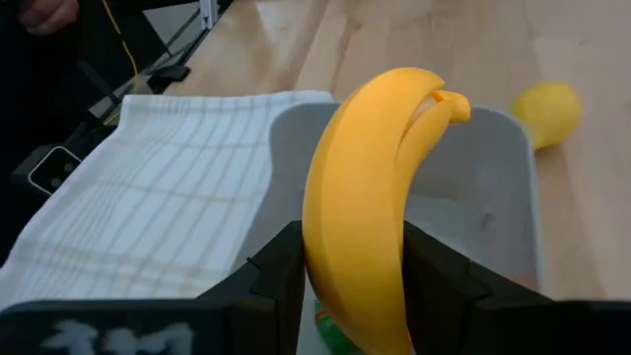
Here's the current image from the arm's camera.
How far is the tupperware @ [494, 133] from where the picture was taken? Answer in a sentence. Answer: The tupperware @ [494, 133] sits 16.3 cm from the camera.
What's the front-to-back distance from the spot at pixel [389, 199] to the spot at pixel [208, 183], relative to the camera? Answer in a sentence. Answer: The distance from the camera to the spot at pixel [208, 183] minus the distance to the spot at pixel [389, 199] comes out to 18.6 cm.
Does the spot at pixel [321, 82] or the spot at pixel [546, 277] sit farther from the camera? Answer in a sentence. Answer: Of the spot at pixel [321, 82] and the spot at pixel [546, 277], the more remote from the camera is the spot at pixel [321, 82].
